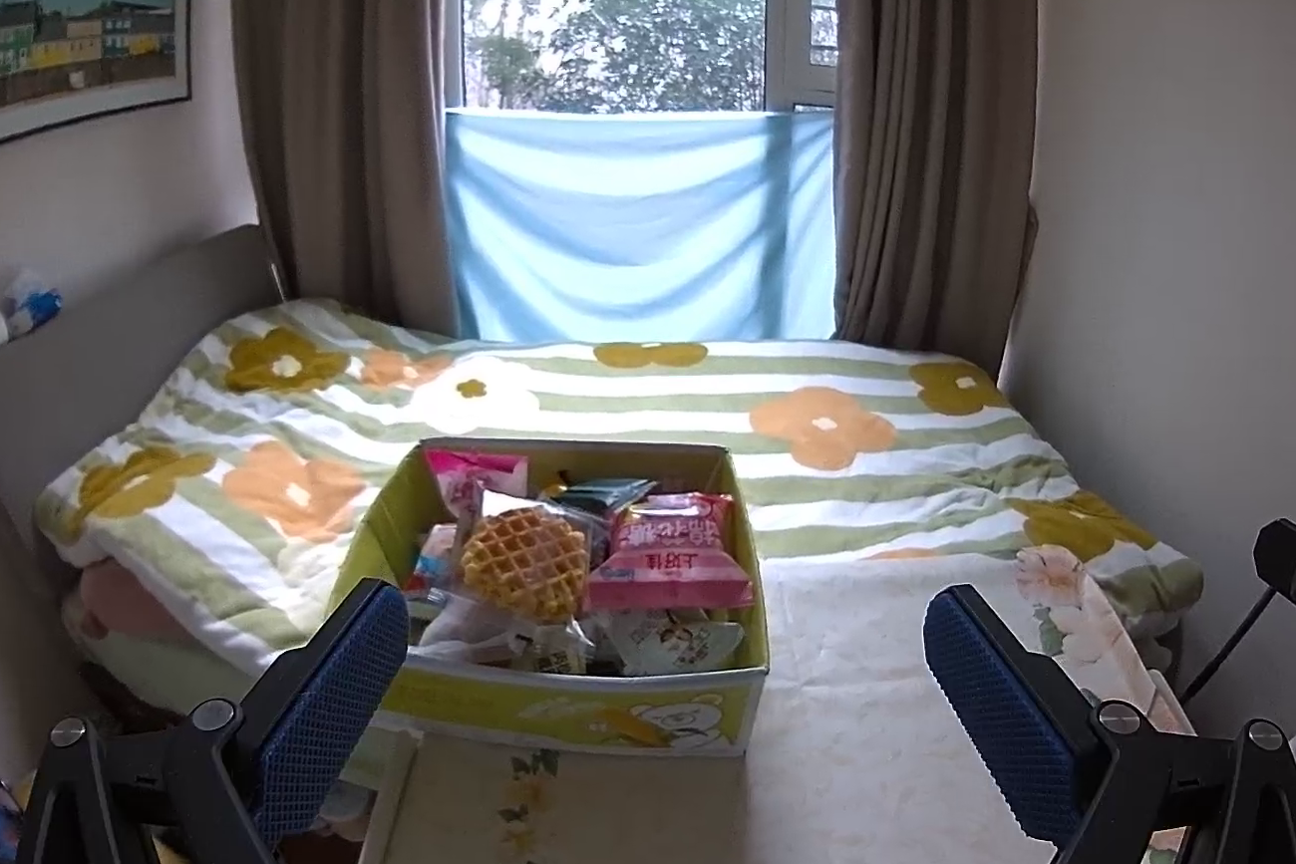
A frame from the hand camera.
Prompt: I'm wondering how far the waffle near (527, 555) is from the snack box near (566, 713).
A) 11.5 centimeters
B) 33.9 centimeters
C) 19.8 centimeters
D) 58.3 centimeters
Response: A)

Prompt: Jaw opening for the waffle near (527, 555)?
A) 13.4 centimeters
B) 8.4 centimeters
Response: B)

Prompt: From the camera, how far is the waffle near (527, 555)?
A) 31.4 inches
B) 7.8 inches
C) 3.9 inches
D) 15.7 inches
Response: D)

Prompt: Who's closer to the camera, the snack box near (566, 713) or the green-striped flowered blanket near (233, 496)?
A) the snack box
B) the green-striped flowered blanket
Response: A)

